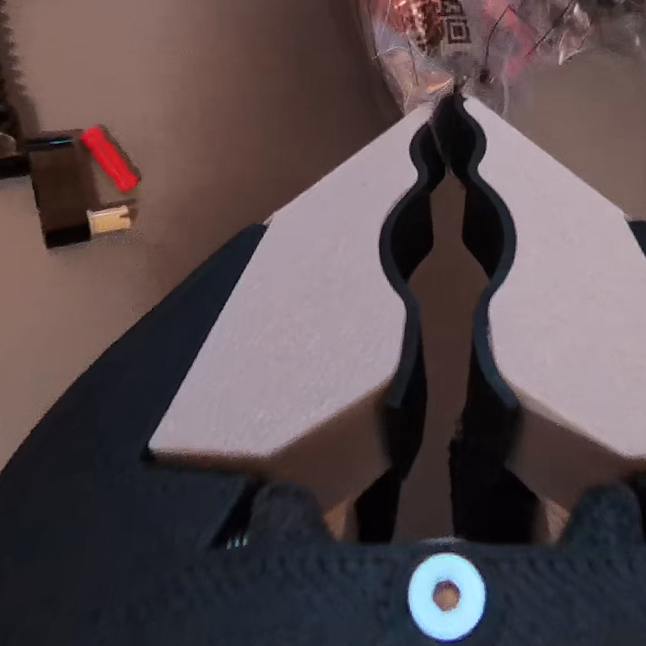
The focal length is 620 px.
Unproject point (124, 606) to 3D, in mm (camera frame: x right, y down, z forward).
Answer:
(-15, 21, 60)

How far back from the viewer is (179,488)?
0.071 metres

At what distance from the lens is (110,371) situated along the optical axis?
0.082m

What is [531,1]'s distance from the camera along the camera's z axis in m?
0.163

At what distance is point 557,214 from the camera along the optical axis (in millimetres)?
90

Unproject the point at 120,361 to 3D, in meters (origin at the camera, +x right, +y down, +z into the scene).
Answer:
(-0.023, 0.003, 0.083)

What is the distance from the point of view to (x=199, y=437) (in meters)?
0.074

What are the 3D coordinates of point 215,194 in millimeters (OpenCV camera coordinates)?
(-26, -33, 157)

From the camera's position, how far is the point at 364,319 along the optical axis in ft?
0.268

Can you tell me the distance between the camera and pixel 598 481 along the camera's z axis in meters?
0.065

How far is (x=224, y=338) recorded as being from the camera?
0.272 feet

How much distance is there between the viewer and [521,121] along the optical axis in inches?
7.70
